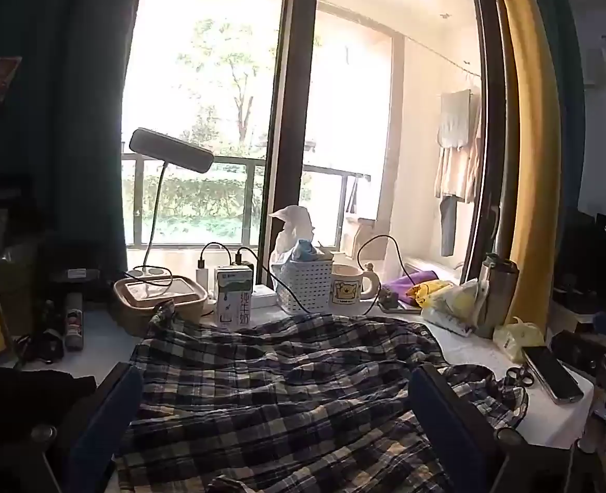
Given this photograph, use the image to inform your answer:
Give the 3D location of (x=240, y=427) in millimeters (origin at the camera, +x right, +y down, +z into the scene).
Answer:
(-58, 172, 267)

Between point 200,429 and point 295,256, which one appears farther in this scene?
point 295,256

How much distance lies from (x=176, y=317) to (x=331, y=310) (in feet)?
1.098

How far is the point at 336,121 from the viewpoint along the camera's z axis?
2.313 m

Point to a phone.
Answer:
(552, 374)

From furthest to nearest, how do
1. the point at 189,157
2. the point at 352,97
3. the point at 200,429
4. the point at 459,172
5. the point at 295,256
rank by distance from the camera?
the point at 352,97 > the point at 459,172 > the point at 295,256 > the point at 189,157 > the point at 200,429

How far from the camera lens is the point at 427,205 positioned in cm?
240.0

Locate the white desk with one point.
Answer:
(554, 421)

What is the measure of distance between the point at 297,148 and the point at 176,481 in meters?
0.676

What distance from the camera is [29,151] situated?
437mm

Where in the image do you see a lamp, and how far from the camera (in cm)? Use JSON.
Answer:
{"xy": [169, 150], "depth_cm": 49.6}

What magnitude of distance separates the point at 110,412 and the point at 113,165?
20.42 inches

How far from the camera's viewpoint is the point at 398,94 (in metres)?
2.311

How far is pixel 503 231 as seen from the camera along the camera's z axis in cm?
87.9

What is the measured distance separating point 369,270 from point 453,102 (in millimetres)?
1617

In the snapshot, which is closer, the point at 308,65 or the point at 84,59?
the point at 84,59

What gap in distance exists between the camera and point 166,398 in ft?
1.063

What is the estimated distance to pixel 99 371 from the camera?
34.9 centimetres

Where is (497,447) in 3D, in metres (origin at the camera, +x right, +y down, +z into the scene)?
(0.055, 0.053, 0.063)

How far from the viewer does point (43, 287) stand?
393 mm
